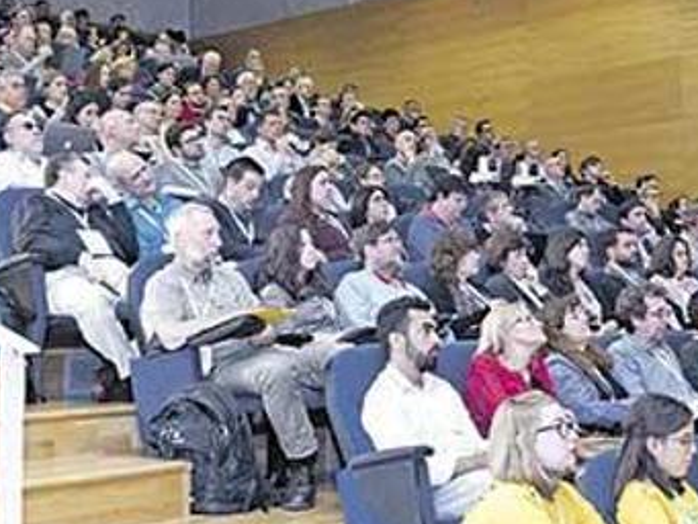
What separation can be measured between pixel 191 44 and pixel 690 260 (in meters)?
6.78

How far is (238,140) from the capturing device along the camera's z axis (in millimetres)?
7025

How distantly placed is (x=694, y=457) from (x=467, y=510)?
0.63m

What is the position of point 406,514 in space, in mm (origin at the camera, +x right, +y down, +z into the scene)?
(131, 571, 3172)

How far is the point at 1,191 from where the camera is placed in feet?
14.6

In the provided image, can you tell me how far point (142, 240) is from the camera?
15.4 ft

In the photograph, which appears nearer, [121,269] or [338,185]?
[121,269]

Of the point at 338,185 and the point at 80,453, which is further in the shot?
the point at 338,185

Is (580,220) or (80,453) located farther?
(580,220)

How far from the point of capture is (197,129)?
6.80 m

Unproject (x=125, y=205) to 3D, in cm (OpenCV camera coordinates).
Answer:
(-73, -19, 472)

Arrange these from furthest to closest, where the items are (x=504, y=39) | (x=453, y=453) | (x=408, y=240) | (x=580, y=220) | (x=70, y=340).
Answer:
(x=504, y=39), (x=580, y=220), (x=408, y=240), (x=70, y=340), (x=453, y=453)

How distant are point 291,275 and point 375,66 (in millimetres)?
7193

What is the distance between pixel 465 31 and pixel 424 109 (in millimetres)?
742

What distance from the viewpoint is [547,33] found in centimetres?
1025

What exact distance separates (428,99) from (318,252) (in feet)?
21.1

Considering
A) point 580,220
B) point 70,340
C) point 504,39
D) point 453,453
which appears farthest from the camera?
point 504,39

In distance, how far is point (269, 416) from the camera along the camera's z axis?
362cm

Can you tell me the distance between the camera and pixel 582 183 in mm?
8598

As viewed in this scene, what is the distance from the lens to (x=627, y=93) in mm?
9840

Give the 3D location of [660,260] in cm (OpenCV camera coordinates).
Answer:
(149, 0, 660)

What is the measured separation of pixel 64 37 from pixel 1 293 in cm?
490

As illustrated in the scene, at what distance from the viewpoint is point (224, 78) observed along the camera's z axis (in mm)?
9819
